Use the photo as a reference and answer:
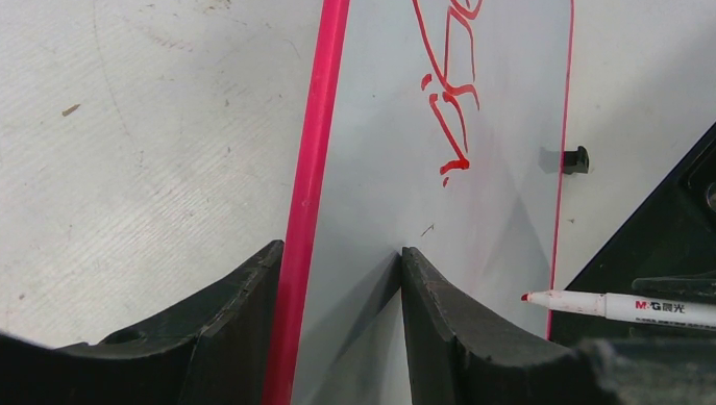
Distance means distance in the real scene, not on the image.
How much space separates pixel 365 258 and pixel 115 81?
9.83 inches

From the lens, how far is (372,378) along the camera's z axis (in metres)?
0.14

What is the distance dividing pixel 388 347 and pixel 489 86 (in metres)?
0.14

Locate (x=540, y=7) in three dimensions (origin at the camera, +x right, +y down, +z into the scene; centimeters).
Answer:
(12.1, -12.9, 29.8)

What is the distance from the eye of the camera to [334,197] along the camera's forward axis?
0.12 meters

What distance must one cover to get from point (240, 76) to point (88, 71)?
0.10m

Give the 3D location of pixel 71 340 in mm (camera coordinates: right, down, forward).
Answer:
(-180, 87, 280)

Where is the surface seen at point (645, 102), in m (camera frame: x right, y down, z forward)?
(0.263, -0.091, 0.408)

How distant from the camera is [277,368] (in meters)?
0.11

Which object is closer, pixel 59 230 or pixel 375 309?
pixel 375 309

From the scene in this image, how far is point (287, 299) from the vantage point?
0.11m

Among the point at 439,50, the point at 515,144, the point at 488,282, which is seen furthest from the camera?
the point at 515,144

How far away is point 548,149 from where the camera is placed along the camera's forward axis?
32.7cm

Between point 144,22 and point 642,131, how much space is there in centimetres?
42.0

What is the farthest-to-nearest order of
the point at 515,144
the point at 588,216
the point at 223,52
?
the point at 588,216 → the point at 223,52 → the point at 515,144

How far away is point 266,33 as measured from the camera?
12.82 inches

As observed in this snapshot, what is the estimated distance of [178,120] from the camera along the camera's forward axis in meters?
0.31

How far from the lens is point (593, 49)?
15.70 inches

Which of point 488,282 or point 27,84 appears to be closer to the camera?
point 488,282

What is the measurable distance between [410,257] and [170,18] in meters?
0.27

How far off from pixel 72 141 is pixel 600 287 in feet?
1.37

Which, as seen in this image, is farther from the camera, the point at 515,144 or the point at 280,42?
the point at 280,42

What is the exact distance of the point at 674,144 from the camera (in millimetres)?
413
